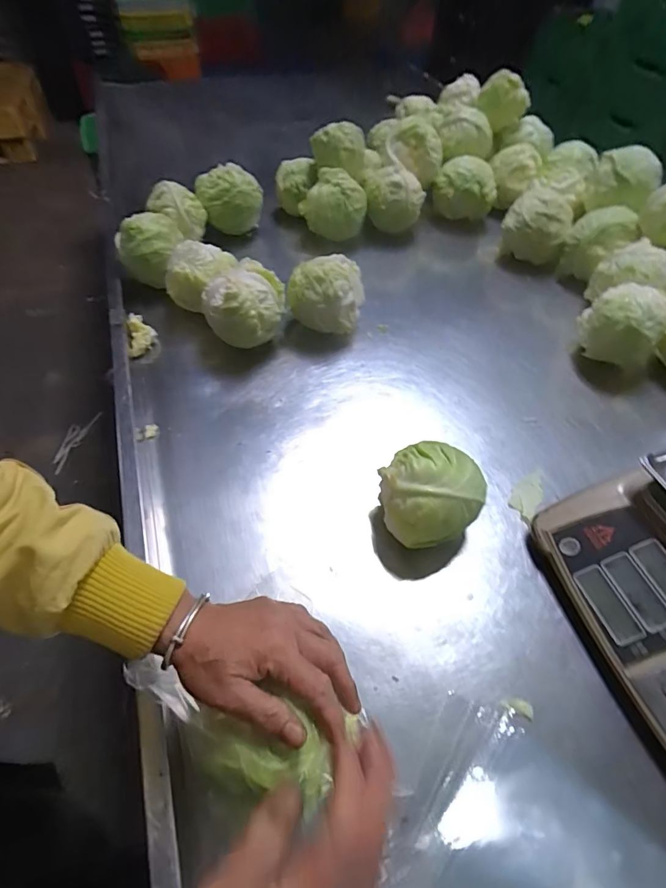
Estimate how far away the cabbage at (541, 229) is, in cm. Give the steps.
Opposite edges: (552, 187), (519, 261)
Actual size: about 15.0 cm
Apparent size = sqrt((552 - 519)^2 + (261 - 187)^2) = 81 px
Focal length: about 440 px
Distance = focal length * actual size / apparent size = 440 * 15.0 / 81 = 81.5 cm
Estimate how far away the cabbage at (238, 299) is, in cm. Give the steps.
Opposite edges: (243, 260), (243, 349)
Actual size: about 13.0 cm
Apparent size = 349 - 260 = 89 px
Distance = focal length * actual size / apparent size = 440 * 13.0 / 89 = 64.3 cm
